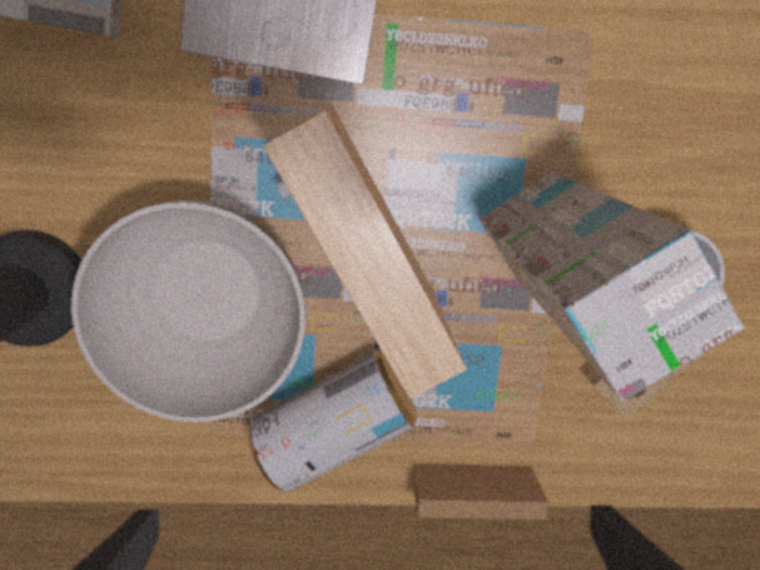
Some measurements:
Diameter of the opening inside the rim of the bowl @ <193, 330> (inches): 6.1in
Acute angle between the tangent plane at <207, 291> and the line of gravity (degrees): 90 degrees
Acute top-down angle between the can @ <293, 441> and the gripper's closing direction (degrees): 29 degrees
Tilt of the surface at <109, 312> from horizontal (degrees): 59 degrees
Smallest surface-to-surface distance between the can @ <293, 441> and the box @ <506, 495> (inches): 2.0in
